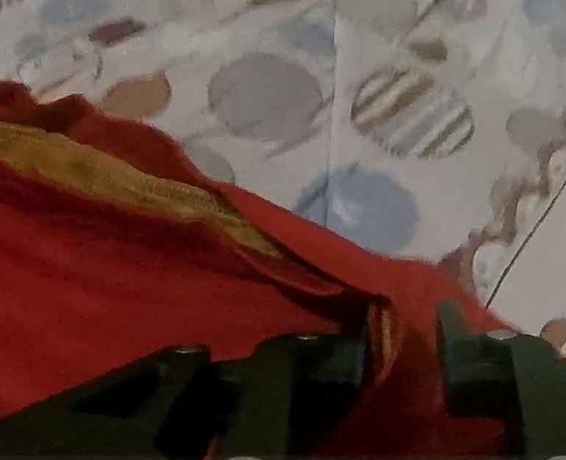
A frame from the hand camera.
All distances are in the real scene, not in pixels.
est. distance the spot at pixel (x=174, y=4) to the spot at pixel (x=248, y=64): 12.4 cm
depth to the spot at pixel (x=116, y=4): 41.4 cm
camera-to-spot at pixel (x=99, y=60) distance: 34.5 cm
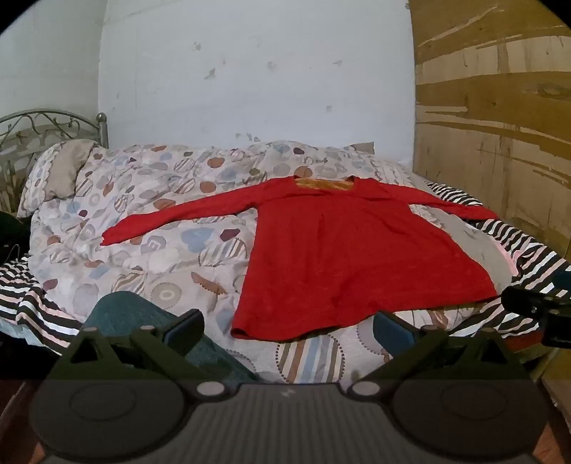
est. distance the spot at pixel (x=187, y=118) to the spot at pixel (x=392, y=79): 139.7 cm
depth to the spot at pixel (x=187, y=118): 154.3 cm
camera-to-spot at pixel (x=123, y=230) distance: 54.4 cm
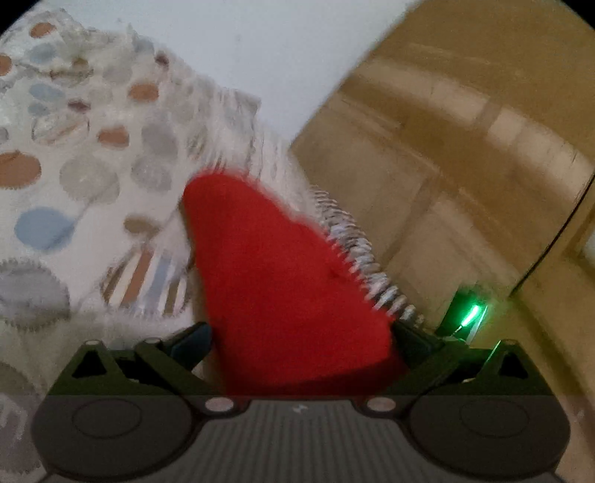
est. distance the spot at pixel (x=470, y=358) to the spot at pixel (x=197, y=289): 18.8 cm
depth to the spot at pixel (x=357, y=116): 114.3 cm
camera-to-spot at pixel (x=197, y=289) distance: 20.4 cm
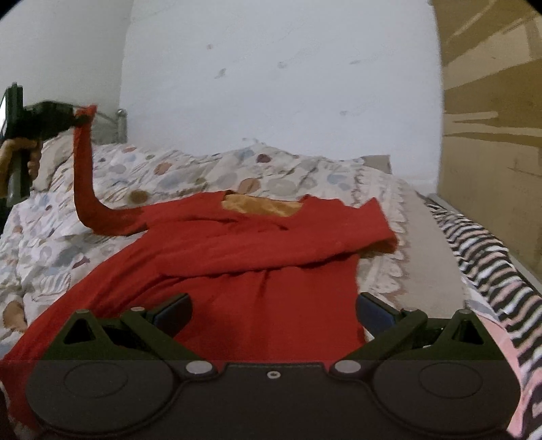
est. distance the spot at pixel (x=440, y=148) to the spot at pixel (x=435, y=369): 155.0 cm
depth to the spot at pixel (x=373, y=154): 131.5 cm
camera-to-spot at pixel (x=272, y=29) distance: 117.7 cm
